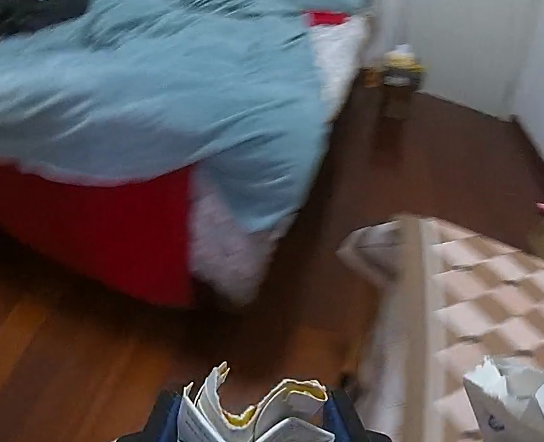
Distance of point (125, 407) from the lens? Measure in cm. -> About 71.6 cm.
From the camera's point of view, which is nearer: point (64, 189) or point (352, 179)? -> Point (64, 189).
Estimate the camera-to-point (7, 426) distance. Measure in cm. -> About 63.1 cm.
